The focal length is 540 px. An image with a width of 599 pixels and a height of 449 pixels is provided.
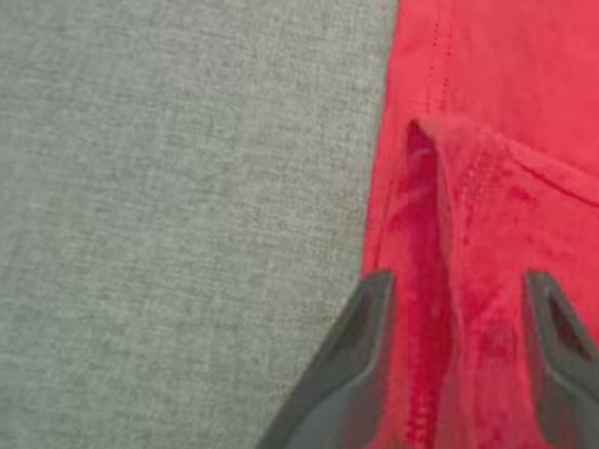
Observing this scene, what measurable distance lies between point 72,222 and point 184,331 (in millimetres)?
36

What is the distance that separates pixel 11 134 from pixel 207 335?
67 millimetres

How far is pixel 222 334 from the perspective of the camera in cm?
12.2

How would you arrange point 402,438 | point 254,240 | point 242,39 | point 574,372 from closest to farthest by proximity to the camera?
point 574,372
point 402,438
point 254,240
point 242,39

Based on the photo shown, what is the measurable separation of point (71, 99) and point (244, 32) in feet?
0.152

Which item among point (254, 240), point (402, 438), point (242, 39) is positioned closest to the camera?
point (402, 438)

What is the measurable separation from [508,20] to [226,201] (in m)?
0.101

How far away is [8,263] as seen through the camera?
0.427ft

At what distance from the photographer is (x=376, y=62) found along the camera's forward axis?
0.152 m

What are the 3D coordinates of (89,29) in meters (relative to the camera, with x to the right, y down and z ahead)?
(-0.052, -0.050, 0.157)

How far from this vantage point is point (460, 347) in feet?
0.365

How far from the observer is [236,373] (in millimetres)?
118

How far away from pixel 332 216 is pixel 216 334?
0.037m

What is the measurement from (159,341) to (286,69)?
0.077 m

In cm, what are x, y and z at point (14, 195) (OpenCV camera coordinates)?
(-6.1, -0.6, 13.7)

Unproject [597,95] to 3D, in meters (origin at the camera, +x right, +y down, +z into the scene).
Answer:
(0.088, -0.040, 0.146)

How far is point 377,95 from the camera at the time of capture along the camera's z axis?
147 mm

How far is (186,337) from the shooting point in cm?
12.2

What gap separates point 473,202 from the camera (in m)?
0.126

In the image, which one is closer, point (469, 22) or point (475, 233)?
point (475, 233)

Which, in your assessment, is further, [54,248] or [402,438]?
[54,248]

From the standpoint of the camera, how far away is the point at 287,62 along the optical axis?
5.98 inches
